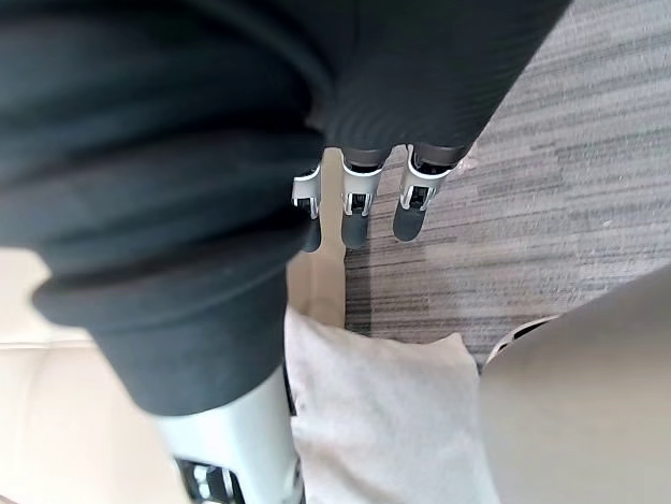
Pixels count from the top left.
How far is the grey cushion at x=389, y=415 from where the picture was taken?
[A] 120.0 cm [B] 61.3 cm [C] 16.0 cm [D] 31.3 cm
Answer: [D]
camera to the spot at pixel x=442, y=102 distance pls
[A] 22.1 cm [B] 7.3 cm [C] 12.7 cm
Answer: [B]
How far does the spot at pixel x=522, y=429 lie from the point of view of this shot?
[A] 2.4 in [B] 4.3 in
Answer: [B]
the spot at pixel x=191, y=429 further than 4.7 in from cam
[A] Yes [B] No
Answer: [B]
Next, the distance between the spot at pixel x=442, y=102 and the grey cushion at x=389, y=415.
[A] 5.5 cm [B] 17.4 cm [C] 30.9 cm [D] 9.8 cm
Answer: [C]
